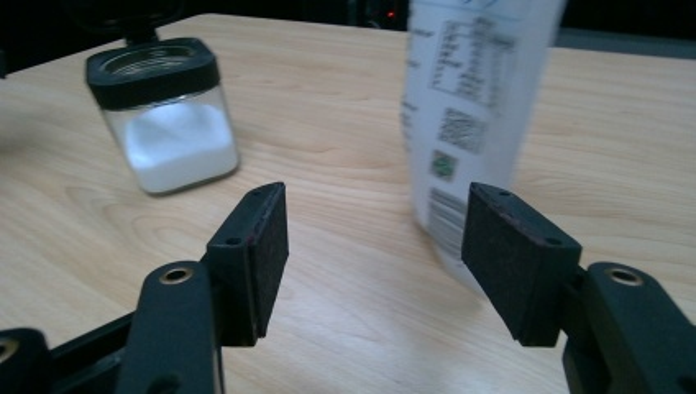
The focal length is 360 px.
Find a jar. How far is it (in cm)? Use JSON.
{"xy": [153, 79], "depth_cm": 19.8}
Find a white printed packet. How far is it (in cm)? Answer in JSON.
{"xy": [480, 40], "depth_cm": 13.1}
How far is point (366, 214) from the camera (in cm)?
22.4
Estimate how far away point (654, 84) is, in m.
0.355
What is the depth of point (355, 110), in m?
0.335
